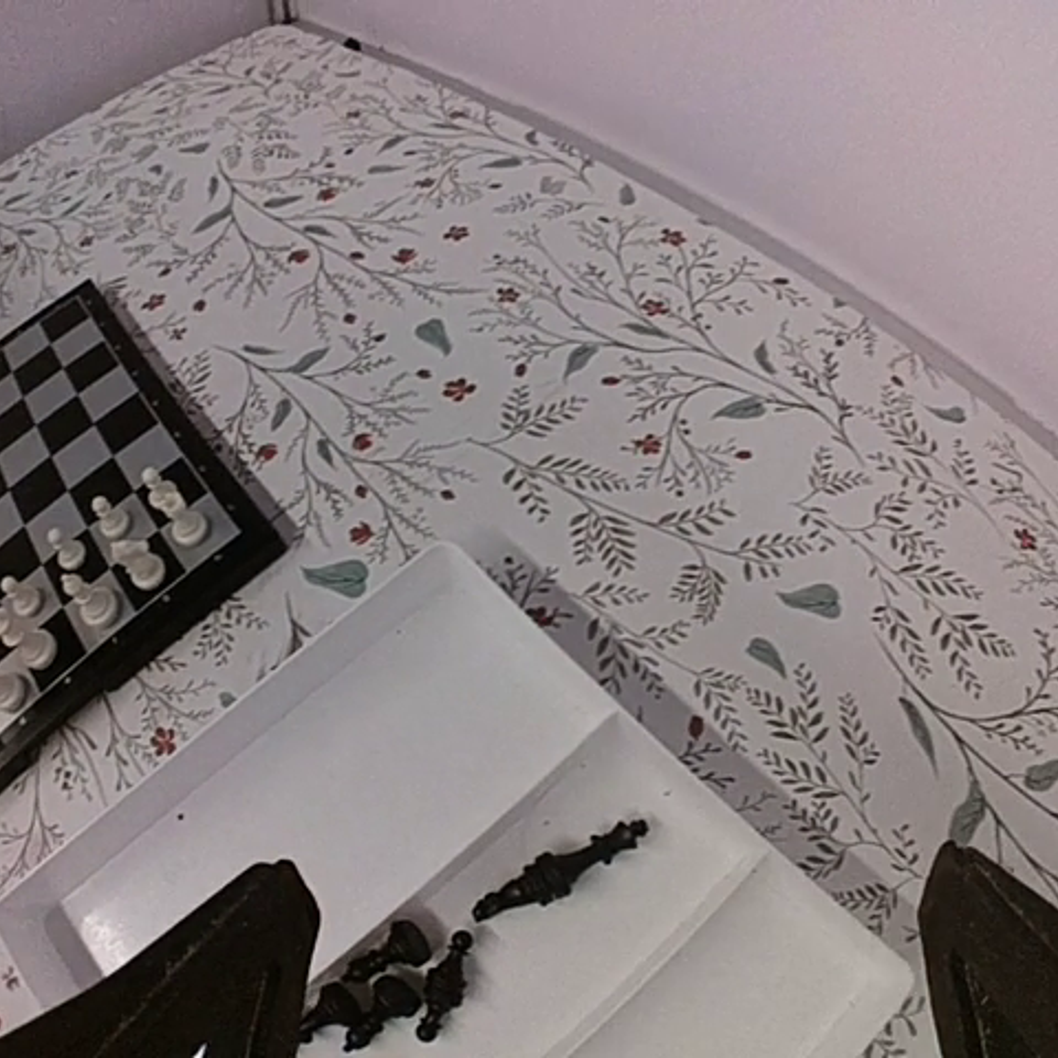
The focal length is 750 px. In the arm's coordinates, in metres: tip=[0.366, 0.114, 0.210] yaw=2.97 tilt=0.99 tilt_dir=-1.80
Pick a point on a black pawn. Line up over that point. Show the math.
Black pawn: pixel (446, 986)
Where the gripper would land: (569, 927)
Offset right in the image ≈ -0.047 m
Offset up in the image ≈ -0.024 m
Image right, in the arm's axes = (cos(yaw), sin(yaw)) = (cos(2.97), sin(2.97)) = (-0.985, 0.171)
Image up, in the arm's axes = (-sin(yaw), cos(yaw)) = (-0.171, -0.985)
Move = offset right * image right + offset up * image up = -0.047 * (-0.985, 0.171) + (-0.024) * (-0.171, -0.985) = (0.050, 0.016) m
Target = tip + move = (0.366, 0.114) + (0.050, 0.016) = (0.416, 0.130) m
Length of the move = sqrt(0.050^2 + 0.016^2) = 0.052 m
Lined up before moving (within 0.02 m)? 0.052 >= 0.02, so no
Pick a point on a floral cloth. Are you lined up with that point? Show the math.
Floral cloth: pixel (880, 618)
Where the gripper would land: (569, 927)
Offset right in the image ≈ 0.151 m
Offset up in the image ≈ 0.136 m
Image right, in the arm's axes = (cos(yaw), sin(yaw)) = (cos(2.97), sin(2.97)) = (-0.985, 0.171)
Image up, in the arm's axes = (-sin(yaw), cos(yaw)) = (-0.171, -0.985)
Move = offset right * image right + offset up * image up = 0.151 * (-0.985, 0.171) + 0.136 * (-0.171, -0.985) = (-0.172, -0.108) m
Target = tip + move = (0.366, 0.114) + (-0.172, -0.108) = (0.194, 0.006) m
Length of the move = sqrt((-0.172)^2 + (-0.108)^2) = 0.203 m
Lined up (within 0.02 m)? 0.203 >= 0.02, so no
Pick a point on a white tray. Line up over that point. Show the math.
White tray: pixel (430, 748)
Where the gripper would land: (569, 927)
Offset right in the image ≈ -0.057 m
Offset up in the image ≈ 0.073 m
Image right, in the arm's axes = (cos(yaw), sin(yaw)) = (cos(2.97), sin(2.97)) = (-0.985, 0.171)
Image up, in the arm's axes = (-sin(yaw), cos(yaw)) = (-0.171, -0.985)
Move = offset right * image right + offset up * image up = -0.057 * (-0.985, 0.171) + 0.073 * (-0.171, -0.985) = (0.044, -0.082) m
Target = tip + move = (0.366, 0.114) + (0.044, -0.082) = (0.410, 0.032) m
Length of the move = sqrt(0.044^2 + (-0.082)^2) = 0.093 m
Lined up before moving (within 0.02 m)? 0.093 >= 0.02, so no
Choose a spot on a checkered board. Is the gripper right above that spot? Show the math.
Checkered board: pixel (58, 417)
Where the gripper would land: (569, 927)
Offset right in the image ≈ -0.300 m
Offset up in the image ≈ 0.238 m
Image right, in the arm's axes = (cos(yaw), sin(yaw)) = (cos(2.97), sin(2.97)) = (-0.985, 0.171)
Image up, in the arm's axes = (-sin(yaw), cos(yaw)) = (-0.171, -0.985)
Move = offset right * image right + offset up * image up = -0.300 * (-0.985, 0.171) + 0.238 * (-0.171, -0.985) = (0.255, -0.286) m
Target = tip + move = (0.366, 0.114) + (0.255, -0.286) = (0.621, -0.172) m
Length of the move = sqrt(0.255^2 + (-0.286)^2) = 0.383 m
Lined up (within 0.02 m)? 0.383 >= 0.02, so no
